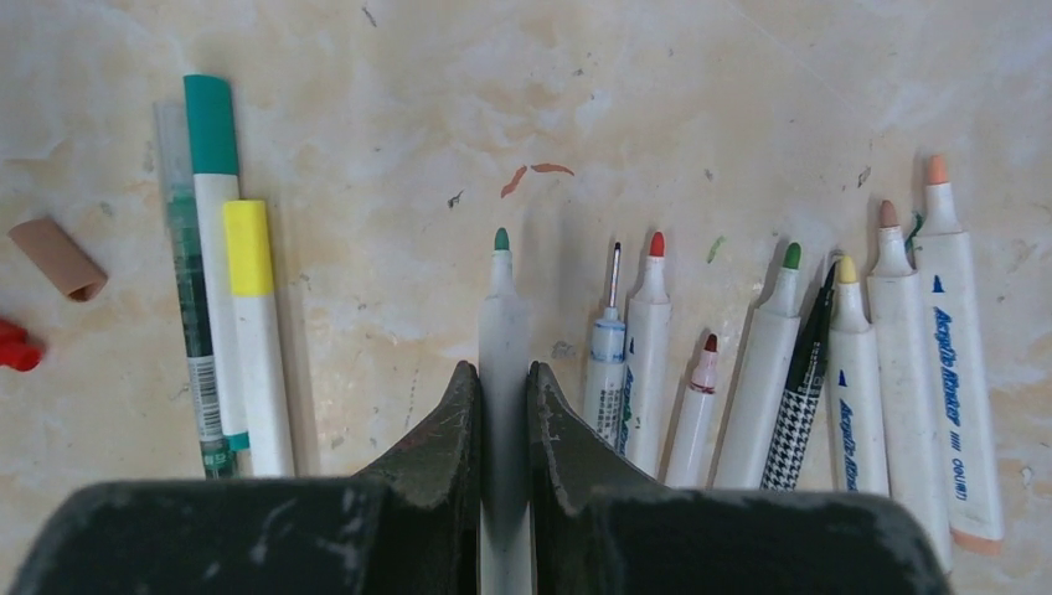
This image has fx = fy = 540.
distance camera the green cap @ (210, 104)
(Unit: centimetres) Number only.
16.7
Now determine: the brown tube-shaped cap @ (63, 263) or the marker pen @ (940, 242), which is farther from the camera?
brown tube-shaped cap
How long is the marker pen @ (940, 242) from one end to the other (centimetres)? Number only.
11.2
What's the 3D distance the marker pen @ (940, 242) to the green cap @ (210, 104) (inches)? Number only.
8.5
